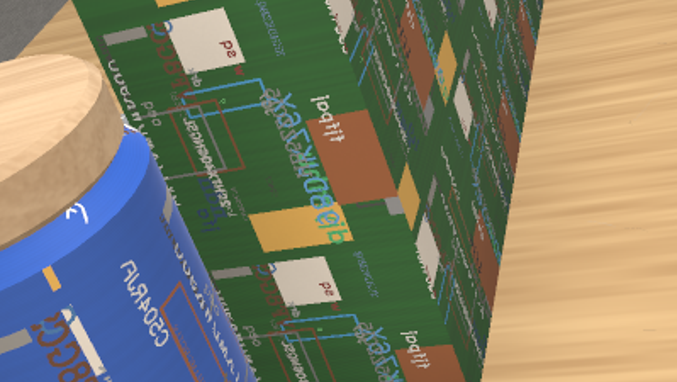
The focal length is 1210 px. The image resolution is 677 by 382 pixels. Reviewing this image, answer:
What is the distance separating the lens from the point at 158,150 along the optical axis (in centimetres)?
30.0

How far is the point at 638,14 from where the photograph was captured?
487 millimetres

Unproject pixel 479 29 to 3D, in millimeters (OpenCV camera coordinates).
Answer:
(46, -53, 400)

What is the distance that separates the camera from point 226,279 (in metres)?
0.320

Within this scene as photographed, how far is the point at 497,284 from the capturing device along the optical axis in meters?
0.371

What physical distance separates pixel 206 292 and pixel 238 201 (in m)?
0.051

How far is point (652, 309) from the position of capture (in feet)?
1.115

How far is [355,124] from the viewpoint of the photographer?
0.930 feet

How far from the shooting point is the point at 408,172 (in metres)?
0.302

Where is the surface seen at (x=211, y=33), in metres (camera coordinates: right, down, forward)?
(-0.029, -0.036, 0.277)

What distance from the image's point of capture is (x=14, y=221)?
21.6 centimetres
